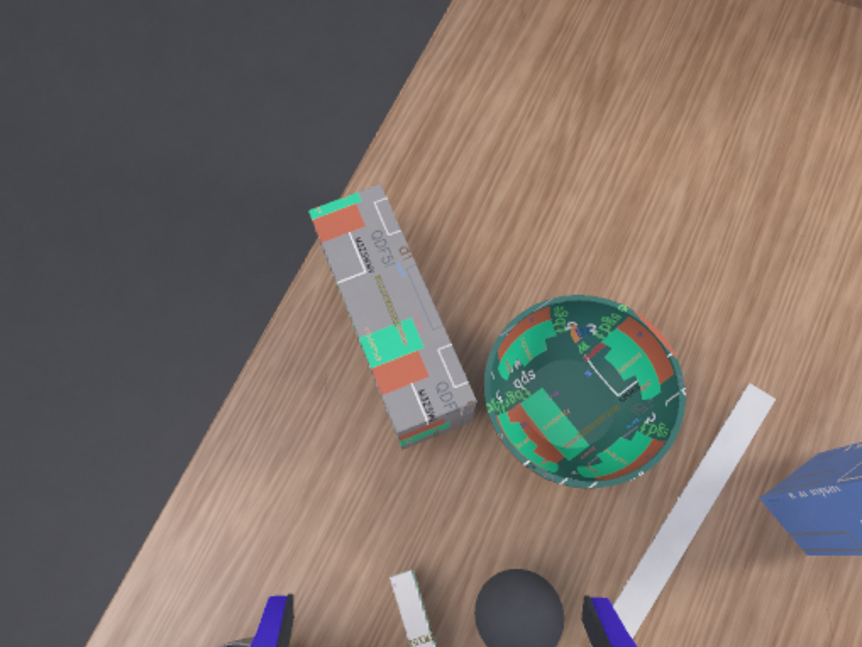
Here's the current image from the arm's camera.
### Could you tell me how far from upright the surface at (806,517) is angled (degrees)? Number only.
0

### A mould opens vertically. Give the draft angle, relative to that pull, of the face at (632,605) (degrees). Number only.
90

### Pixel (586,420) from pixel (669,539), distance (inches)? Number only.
4

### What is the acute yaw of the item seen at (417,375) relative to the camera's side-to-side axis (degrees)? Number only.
68

